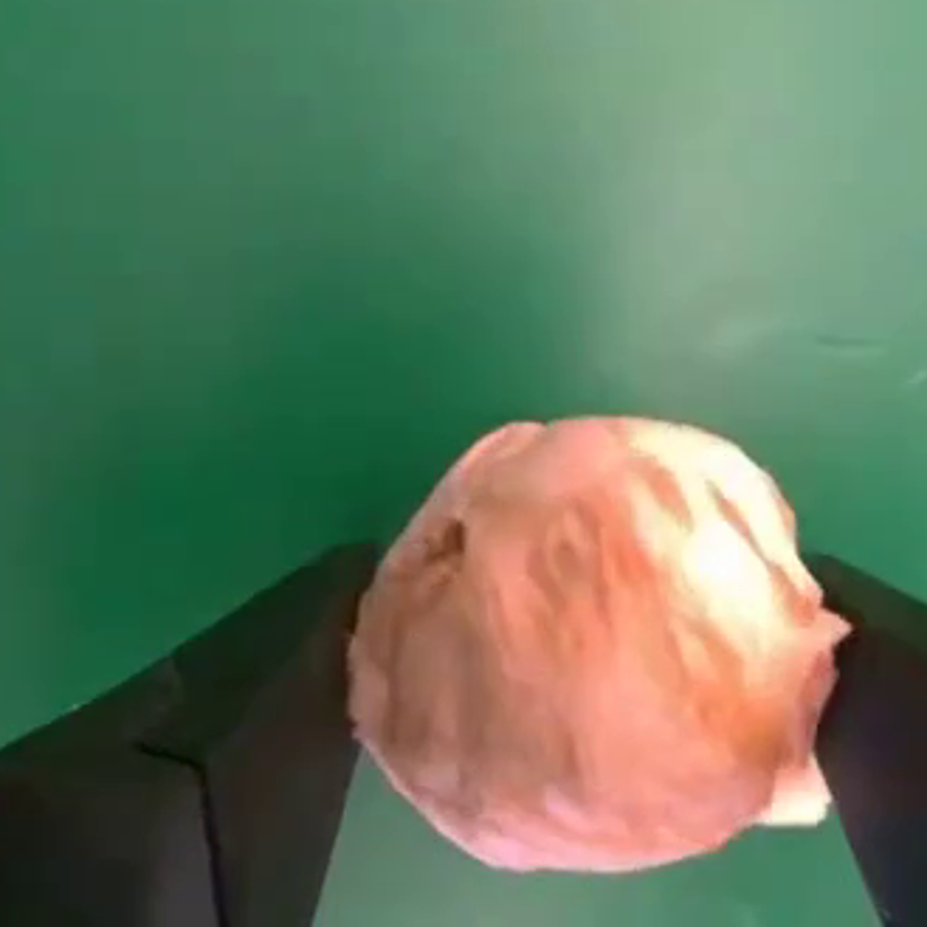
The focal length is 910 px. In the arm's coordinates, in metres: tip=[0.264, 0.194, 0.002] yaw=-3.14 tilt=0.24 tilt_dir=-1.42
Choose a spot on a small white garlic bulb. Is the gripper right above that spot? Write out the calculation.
Small white garlic bulb: at (598, 629)
Spot straight below the gripper: (590, 579)
Error right in the image ≈ -0.001 m
Error up in the image ≈ 0.004 m
Image right, in the arm's axes = (cos(yaw), sin(yaw)) = (cos(-3.14), sin(-3.14)) = (-1.000, -0.002)
Image up, in the arm's axes = (-sin(yaw), cos(yaw)) = (0.002, -1.000)
Move = error right * image right + error up * image up = -0.001 * (-1.000, -0.002) + 0.004 * (0.002, -1.000) = (0.001, -0.004) m
New position = tip + move = (0.264, 0.194) + (0.001, -0.004) = (0.265, 0.190) m
Length of the move = sqrt(0.001^2 + (-0.004)^2) = 0.004 m
Lined up (within 0.02 m)? 0.004 < 0.02, so yes
